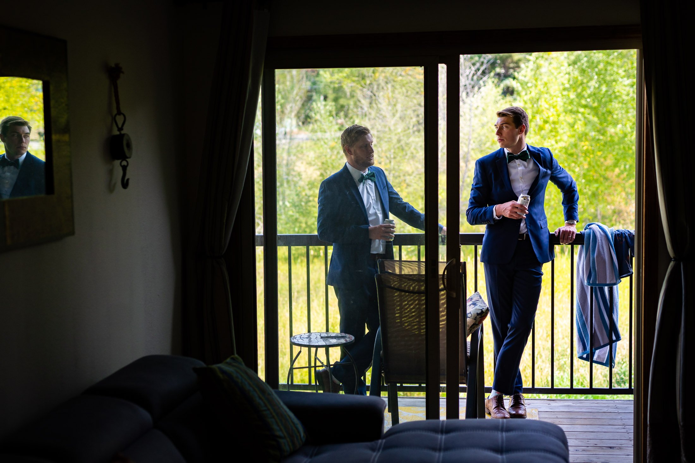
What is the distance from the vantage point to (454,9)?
3.01 m

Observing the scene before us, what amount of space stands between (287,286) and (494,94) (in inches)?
244

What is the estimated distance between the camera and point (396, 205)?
3.15 metres

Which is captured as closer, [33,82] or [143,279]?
[33,82]

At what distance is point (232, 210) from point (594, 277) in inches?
90.6

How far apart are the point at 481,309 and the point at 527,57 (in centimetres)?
628

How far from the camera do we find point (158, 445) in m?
1.90

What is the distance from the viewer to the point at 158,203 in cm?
296

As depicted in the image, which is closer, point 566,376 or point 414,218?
point 414,218

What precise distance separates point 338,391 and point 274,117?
1435mm

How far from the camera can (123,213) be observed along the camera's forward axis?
2.64 metres

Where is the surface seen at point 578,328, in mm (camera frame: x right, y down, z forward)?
(1502, 631, 4121)

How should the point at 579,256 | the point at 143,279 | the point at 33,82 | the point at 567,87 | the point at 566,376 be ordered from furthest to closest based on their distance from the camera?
the point at 567,87, the point at 566,376, the point at 579,256, the point at 143,279, the point at 33,82

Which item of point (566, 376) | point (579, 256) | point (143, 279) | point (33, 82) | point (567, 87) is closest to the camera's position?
point (33, 82)

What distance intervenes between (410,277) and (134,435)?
1667mm

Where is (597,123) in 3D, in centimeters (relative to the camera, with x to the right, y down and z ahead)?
(323, -139, 819)

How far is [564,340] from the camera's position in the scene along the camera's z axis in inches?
253

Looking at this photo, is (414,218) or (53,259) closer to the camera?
(53,259)

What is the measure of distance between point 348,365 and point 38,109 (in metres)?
1.92

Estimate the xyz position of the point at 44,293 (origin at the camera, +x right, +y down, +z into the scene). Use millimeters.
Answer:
(-991, 203, 2074)

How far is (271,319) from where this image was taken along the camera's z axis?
10.8 feet

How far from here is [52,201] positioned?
6.77 feet

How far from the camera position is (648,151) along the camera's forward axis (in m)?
2.94
